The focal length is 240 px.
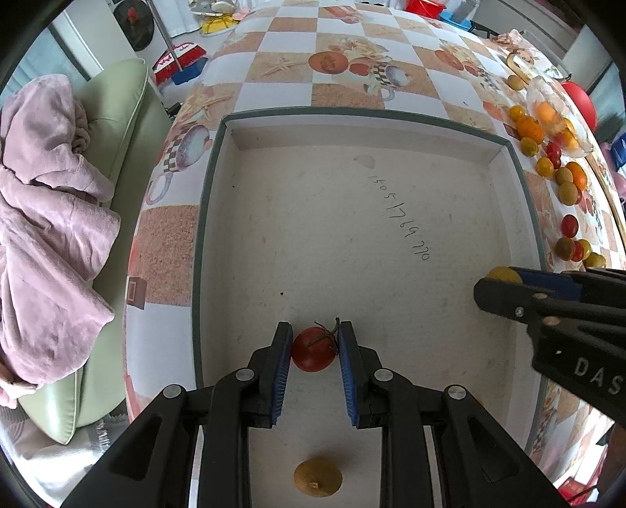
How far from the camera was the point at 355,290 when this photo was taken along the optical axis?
0.134m

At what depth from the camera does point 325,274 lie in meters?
0.136

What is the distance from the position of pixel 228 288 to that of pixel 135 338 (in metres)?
0.080

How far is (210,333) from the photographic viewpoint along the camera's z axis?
0.113 metres

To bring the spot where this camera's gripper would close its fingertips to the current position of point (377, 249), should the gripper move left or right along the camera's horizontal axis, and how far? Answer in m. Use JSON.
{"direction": "right", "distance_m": 0.037}

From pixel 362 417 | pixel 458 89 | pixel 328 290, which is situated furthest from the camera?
pixel 458 89

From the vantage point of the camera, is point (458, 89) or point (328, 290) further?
point (458, 89)

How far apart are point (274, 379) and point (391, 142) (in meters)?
0.161

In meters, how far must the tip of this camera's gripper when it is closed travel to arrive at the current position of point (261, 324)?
0.030

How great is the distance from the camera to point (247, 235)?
0.460ft

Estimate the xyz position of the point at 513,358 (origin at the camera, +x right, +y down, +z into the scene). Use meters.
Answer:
(0.147, 0.068, 0.124)

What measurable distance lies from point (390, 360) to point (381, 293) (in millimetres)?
39

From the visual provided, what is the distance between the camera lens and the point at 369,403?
0.228 ft

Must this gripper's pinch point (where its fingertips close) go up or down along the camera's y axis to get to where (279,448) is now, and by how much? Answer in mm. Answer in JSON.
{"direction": "down", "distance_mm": 77}

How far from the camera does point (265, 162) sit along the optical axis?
5.93 inches

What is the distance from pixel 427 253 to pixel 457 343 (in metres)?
0.060

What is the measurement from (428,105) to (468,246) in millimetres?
140

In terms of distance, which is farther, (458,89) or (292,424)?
(458,89)

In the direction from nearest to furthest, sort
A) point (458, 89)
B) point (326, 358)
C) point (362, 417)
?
point (362, 417) < point (326, 358) < point (458, 89)

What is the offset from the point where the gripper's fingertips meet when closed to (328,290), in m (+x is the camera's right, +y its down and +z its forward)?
(0.008, -0.021, 0.004)

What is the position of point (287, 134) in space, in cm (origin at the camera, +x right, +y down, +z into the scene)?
(-1.9, -8.9, 14.3)

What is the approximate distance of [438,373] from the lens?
0.124 m

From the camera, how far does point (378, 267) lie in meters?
0.136

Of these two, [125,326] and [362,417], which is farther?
[125,326]

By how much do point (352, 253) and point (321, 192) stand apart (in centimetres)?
4.3

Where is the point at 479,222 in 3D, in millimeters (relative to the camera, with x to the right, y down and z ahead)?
(118, -32, 143)

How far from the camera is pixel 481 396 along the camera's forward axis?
4.73 inches
